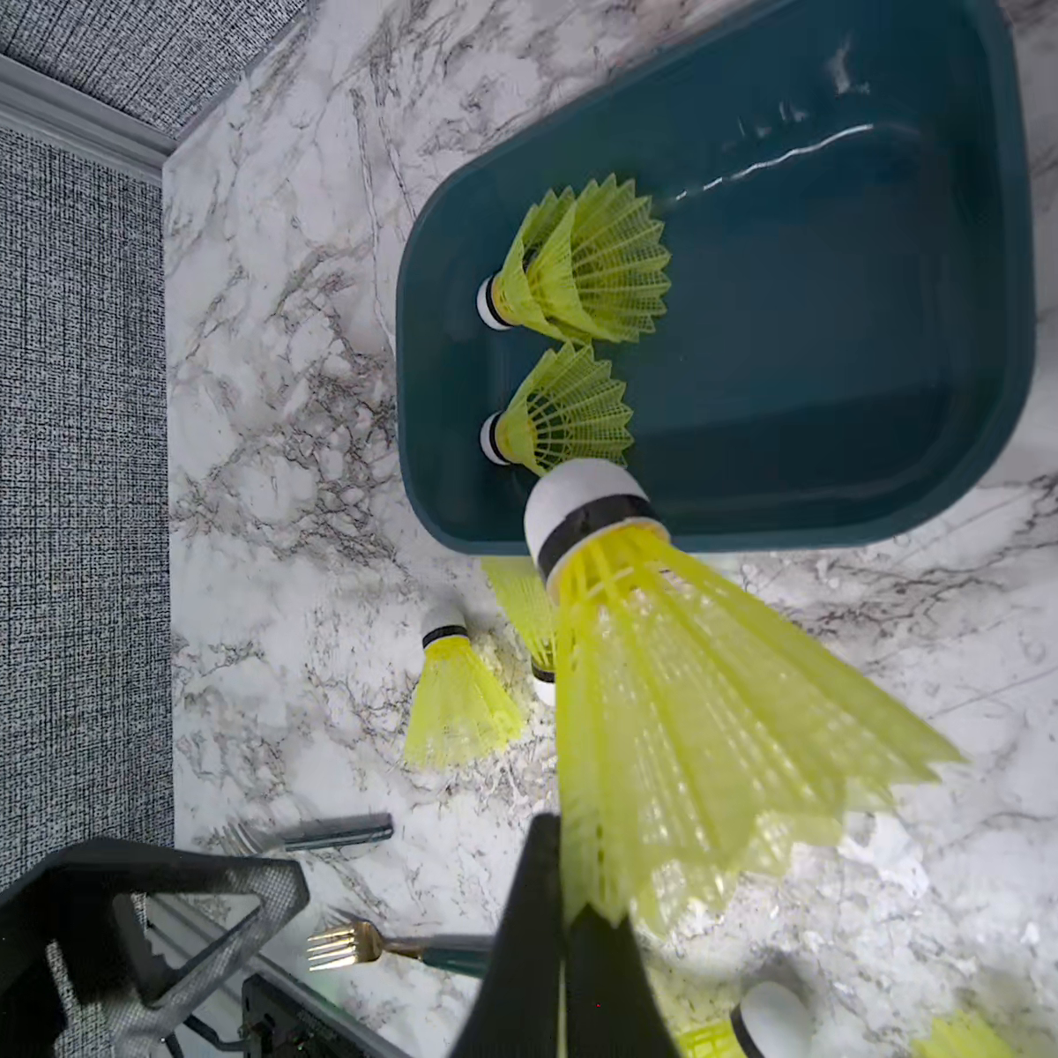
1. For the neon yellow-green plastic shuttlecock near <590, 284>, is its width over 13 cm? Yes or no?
no
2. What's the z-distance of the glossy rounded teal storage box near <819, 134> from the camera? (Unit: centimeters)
23 cm
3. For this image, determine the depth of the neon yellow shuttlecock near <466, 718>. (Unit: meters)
0.30 m
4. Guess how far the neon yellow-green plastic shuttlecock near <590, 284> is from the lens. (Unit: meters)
0.27 m
